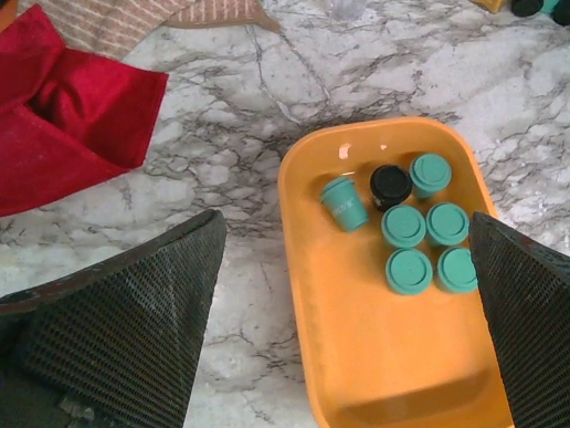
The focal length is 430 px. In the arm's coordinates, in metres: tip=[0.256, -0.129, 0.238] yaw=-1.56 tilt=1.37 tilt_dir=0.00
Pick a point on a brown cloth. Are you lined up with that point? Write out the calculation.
Brown cloth: at (103, 6)
Going straight down, the gripper lands at: (328, 322)
Error right in the picture ≈ -0.242 m
Error up in the picture ≈ 0.307 m
Picture right, in the arm's axes = (cos(yaw), sin(yaw)) = (cos(-1.56), sin(-1.56)) = (0.011, -1.000)
Picture up, in the arm's axes = (-sin(yaw), cos(yaw)) = (1.000, 0.011)
Move = error right × picture right + error up × picture up = -0.242 × (0.011, -1.000) + 0.307 × (1.000, 0.011) = (0.304, 0.245) m
Target = tip + move = (0.256, -0.129) + (0.304, 0.245) = (0.560, 0.116) m
Distance to move = √(0.304² + 0.245²) = 0.390 m
Lined up (within 0.02 m)? 0.390 ≥ 0.02, so no
